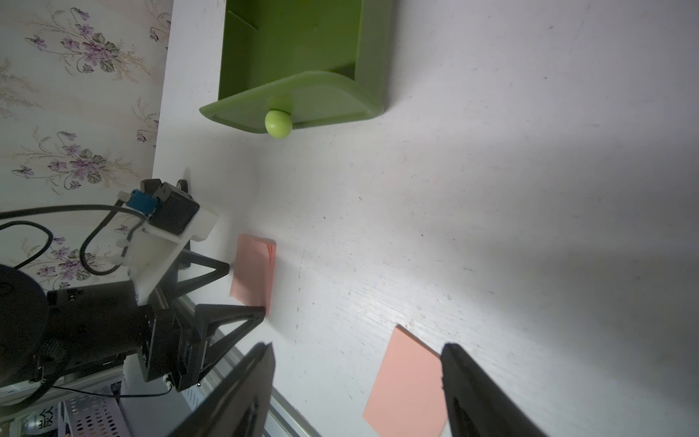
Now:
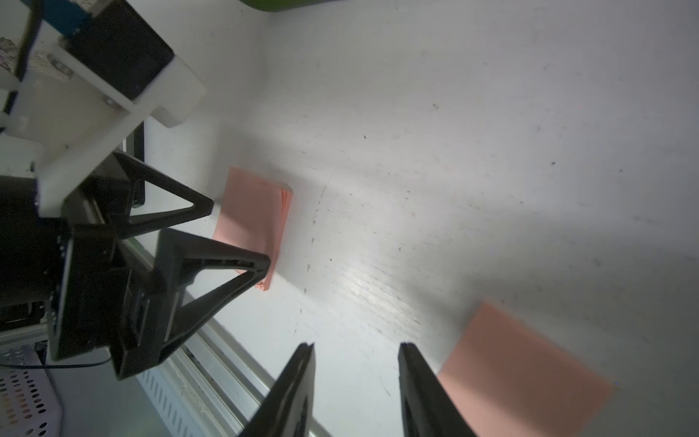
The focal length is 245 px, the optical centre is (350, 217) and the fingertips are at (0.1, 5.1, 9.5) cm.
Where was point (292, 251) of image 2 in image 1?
[284, 296]
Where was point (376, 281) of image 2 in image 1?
[338, 316]
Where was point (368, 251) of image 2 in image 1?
[331, 295]
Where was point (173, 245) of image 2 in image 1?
[202, 316]
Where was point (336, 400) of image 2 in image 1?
[320, 406]
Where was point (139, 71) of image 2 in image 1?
[182, 221]
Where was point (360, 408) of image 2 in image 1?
[335, 411]
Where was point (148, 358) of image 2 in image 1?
[192, 379]
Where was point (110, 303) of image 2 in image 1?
[172, 349]
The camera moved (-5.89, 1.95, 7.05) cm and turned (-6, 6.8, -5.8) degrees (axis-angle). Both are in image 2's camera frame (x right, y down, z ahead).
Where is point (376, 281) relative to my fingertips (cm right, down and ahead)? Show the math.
In image 1: (338, 316)
Lens distortion: small
Without the rotation = (338, 316) rotated by (6, -6.8, 5.8) degrees = (301, 285)
Parallax in x = 301 - 376 = -75 px
Pixels from centre = 301 - 350 = -49 px
Depth = (focal length * move right - pixels from centre * move ahead) / parallax = (245 * (-5.89) - (-49) * 7.05) / (-75) = (-1443.05 - (-345.45)) / (-75) = -1097.6 / (-75) = 14.6 cm
Right of the camera: about 1.6 cm
Down from the camera: about 3.6 cm
From the fingertips = (right, down, depth) - fingertips = (1.6, 3.6, 14.6) - (0.1, 5.1, 9.5) = (1.5, -1.5, 5.1) cm
Between the fingers? no
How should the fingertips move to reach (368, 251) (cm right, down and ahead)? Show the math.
In image 1: (331, 295)
Lens distortion: small
Without the rotation = (331, 295) rotated by (6, -6.8, 5.8) degrees = (296, 265)
Parallax in x = 296 - 368 = -72 px
Pixels from centre = 296 - 350 = -54 px
Depth = (focal length * move right - pixels from centre * move ahead) / parallax = (245 * (-5.89) - (-54) * 7.05) / (-72) = (-1443.05 - (-380.7)) / (-72) = -1062.35 / (-72) = 14.8 cm
Right of the camera = (x - centre x) * depth / focal length = (368 - 350) * 14.8 / 245 = 1.1 cm
Down from the camera = (y - centre y) * depth / focal length = (251 - 217) * 14.8 / 245 = 2.1 cm
From the fingertips = (right, down, depth) - fingertips = (1.1, 2.1, 14.8) - (0.1, 5.1, 9.5) = (1.0, -3.0, 5.3) cm
Between the fingers? no
